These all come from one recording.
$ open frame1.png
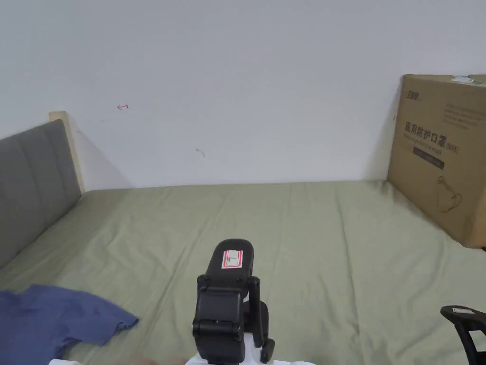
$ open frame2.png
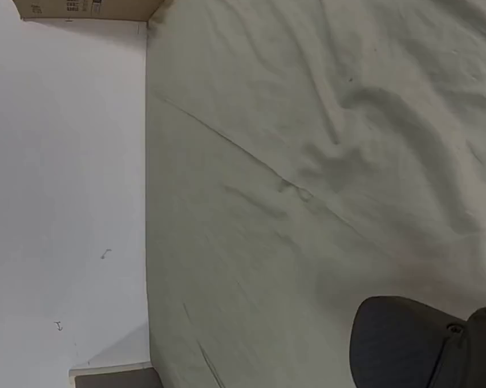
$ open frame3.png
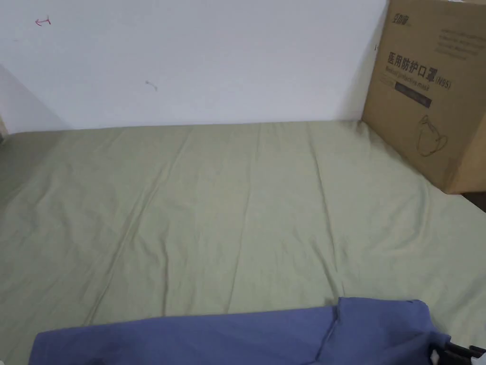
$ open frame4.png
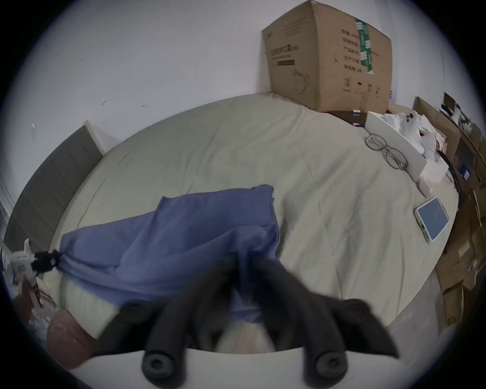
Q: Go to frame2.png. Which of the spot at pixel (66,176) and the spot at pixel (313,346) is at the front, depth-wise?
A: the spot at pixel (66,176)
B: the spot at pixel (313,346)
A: B: the spot at pixel (313,346)
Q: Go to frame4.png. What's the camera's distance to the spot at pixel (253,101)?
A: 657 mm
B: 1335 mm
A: A: 657 mm
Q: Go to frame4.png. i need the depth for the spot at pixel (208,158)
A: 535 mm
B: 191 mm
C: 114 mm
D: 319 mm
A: D: 319 mm
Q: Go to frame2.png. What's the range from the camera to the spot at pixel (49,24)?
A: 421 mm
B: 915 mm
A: B: 915 mm
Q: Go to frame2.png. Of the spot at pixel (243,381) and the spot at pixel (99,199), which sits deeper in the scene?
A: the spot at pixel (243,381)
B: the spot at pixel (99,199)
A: B: the spot at pixel (99,199)
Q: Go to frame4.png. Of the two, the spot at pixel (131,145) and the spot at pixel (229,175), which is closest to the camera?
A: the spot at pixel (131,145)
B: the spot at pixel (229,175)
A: B: the spot at pixel (229,175)
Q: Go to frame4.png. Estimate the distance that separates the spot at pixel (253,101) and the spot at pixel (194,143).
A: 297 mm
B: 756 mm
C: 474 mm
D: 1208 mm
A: C: 474 mm
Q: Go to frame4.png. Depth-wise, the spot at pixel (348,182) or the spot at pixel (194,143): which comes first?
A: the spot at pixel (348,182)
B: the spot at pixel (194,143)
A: A: the spot at pixel (348,182)
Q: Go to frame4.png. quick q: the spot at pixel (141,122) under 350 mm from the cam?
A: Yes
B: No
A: B: No
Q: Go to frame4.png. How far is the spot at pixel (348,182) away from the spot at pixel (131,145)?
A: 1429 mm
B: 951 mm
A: B: 951 mm
